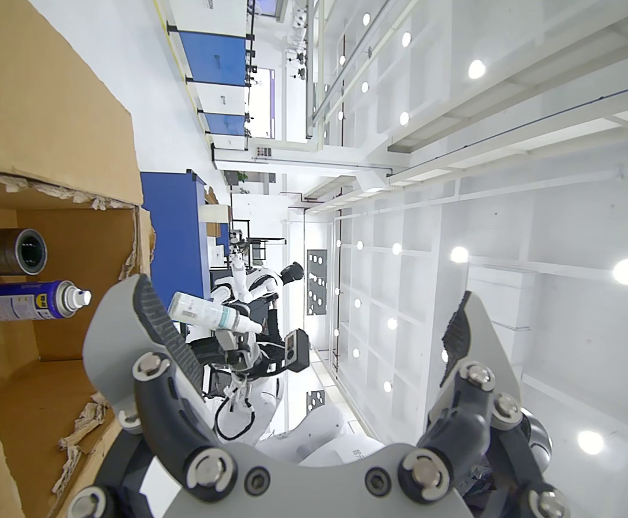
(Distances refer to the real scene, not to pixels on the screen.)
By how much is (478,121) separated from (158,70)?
20.084ft

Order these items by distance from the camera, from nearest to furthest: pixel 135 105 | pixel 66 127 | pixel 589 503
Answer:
1. pixel 66 127
2. pixel 135 105
3. pixel 589 503

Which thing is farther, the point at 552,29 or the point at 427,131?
the point at 427,131

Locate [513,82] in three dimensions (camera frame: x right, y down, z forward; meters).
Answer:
(3.560, -3.163, 5.045)

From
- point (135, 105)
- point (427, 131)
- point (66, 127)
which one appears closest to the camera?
point (66, 127)

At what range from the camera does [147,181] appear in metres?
1.122

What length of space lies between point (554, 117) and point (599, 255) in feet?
7.966

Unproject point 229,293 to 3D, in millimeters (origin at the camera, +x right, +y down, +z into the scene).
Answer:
(-774, 317, 2586)

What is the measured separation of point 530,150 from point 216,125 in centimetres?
605.7

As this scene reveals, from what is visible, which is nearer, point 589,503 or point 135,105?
point 135,105

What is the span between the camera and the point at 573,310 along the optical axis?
4.888 metres

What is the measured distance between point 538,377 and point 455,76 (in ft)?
21.000

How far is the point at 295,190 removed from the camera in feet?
31.958

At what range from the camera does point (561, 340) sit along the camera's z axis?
198.07 inches

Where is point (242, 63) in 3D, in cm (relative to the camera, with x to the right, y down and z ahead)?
(-101.9, -277.2, 418.5)

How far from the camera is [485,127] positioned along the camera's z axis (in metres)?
6.014

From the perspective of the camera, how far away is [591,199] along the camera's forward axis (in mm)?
4674

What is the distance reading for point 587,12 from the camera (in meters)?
3.681

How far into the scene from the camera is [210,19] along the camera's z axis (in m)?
3.374

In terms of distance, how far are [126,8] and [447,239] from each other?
7.192 metres

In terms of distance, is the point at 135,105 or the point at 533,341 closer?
the point at 135,105

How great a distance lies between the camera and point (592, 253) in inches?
182.16

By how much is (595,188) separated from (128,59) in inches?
265.79
